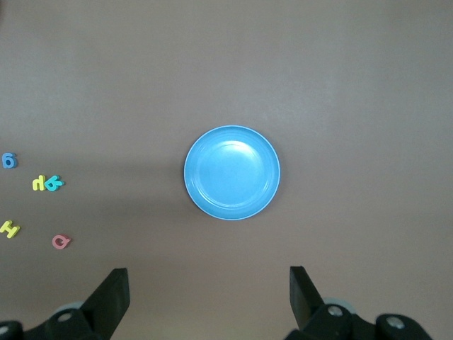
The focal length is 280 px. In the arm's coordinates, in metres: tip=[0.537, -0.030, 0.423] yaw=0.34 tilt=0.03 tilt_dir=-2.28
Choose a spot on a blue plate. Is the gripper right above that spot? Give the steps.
Blue plate: at (233, 172)
Going straight down, the gripper lands at: (226, 173)
Gap right in the picture ≈ 0.013 m
Gap up in the picture ≈ 0.002 m
Picture right, in the arm's axes = (cos(yaw), sin(yaw)) = (cos(0.34), sin(0.34)) = (0.943, 0.333)
Picture up, in the arm's axes = (-sin(yaw), cos(yaw)) = (-0.333, 0.943)
Move = gap right * picture right + gap up * picture up = 0.013 * (0.943, 0.333) + 0.002 * (-0.333, 0.943) = (0.012, 0.006) m
Goal = tip + move = (0.537, -0.030) + (0.012, 0.006) = (0.549, -0.024) m
Length of the move = sqrt(0.012^2 + 0.006^2) = 0.013 m
Lined up (within 0.02 m)? 0.013 < 0.02, so yes
